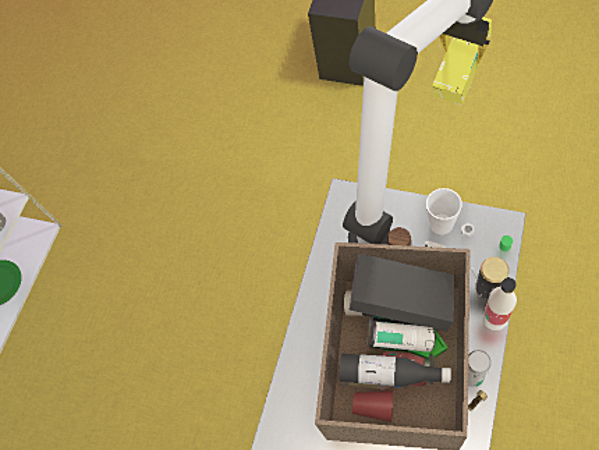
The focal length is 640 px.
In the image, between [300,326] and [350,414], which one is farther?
[300,326]

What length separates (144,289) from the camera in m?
2.500

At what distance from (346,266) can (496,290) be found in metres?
0.359

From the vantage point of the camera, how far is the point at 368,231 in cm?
152.2

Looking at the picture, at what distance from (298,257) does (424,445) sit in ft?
3.891

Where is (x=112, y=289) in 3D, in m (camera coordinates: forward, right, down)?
(2.520, -0.720, 0.248)

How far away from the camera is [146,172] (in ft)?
9.008

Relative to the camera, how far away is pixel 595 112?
2563mm

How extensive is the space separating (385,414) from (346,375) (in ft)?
0.522

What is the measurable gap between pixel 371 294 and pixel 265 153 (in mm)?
1474

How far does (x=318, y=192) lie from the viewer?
2580 millimetres

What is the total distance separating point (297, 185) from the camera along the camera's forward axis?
260.9 cm

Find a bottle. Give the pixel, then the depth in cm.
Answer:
(500, 305), 137.7 cm

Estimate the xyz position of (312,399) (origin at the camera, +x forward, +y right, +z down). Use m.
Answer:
(1.503, 0.031, 0.412)

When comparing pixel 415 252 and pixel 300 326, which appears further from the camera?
pixel 300 326

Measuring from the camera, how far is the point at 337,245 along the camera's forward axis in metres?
1.431

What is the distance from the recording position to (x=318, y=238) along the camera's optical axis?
1.691m

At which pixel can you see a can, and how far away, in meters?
[401,336], 1.318 meters

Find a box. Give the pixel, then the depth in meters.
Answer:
(403, 293), 1.340 meters
